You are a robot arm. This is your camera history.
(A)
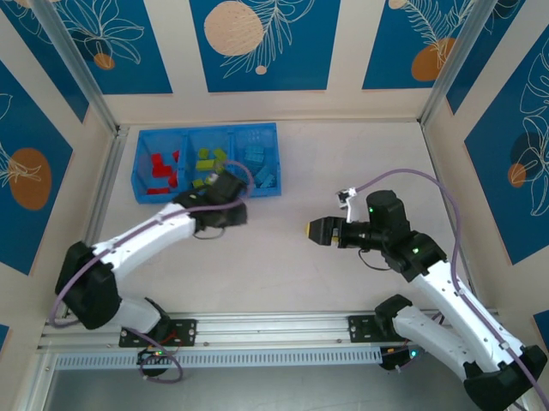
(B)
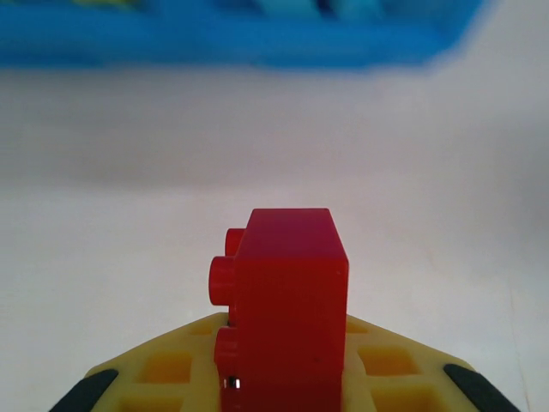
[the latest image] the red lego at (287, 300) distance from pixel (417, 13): 214 millimetres
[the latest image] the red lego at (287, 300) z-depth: 55 millimetres
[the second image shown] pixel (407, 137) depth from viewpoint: 245 millimetres
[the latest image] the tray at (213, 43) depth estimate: 163 millimetres
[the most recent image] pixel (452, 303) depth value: 248 millimetres
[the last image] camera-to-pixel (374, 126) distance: 239 millimetres
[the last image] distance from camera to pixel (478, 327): 253 millimetres
